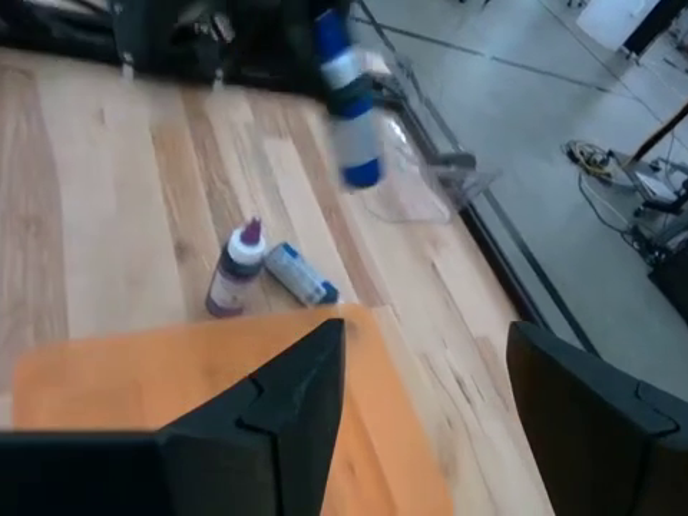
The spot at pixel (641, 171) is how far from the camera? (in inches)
I'd say 134 in.
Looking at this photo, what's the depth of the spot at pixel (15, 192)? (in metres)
That's 0.43 m.
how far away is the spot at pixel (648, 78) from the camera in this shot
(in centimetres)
Looks like 518 cm.
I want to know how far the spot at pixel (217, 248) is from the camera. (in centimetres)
Looks like 48 cm.
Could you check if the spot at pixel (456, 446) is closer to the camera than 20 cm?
No.
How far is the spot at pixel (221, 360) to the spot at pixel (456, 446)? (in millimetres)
It comes to 234 mm.
